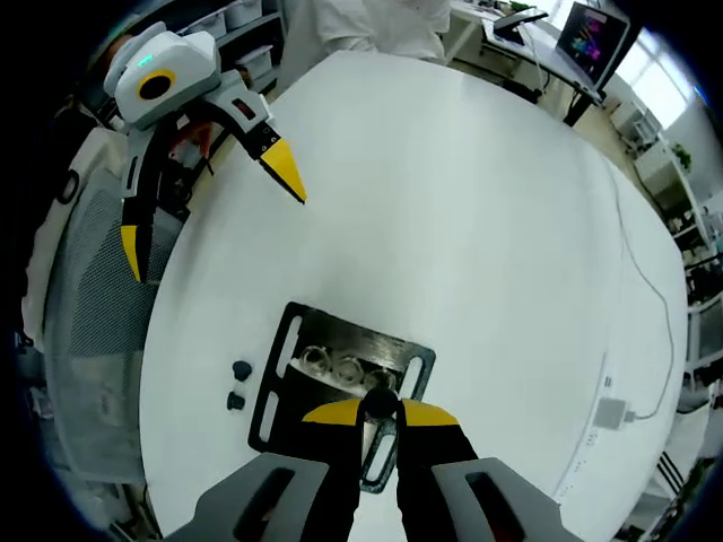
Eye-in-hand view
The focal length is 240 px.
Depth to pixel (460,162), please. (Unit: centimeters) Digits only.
24.8

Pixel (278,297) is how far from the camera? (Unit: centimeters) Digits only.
20.7

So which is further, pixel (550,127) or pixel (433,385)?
pixel (550,127)

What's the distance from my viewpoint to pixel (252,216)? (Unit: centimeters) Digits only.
22.4

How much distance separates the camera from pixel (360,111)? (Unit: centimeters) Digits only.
26.3

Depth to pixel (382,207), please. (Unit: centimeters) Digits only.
22.9

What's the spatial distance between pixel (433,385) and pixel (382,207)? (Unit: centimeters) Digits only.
17.6

